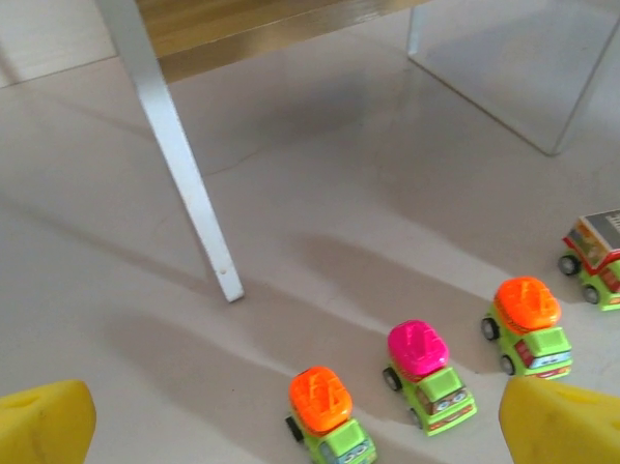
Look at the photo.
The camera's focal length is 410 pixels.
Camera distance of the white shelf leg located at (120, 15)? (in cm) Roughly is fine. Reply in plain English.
About 14 cm from the camera.
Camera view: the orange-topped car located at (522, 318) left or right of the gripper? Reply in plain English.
right
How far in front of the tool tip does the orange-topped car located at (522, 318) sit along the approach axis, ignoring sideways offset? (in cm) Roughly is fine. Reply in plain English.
Close to 10 cm.
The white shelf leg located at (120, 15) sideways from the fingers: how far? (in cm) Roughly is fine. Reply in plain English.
6 cm left or so.
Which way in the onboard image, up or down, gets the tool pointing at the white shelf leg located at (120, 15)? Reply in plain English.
In the picture, up.
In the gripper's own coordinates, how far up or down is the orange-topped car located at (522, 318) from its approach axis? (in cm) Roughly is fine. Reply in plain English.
Go 5 cm down.
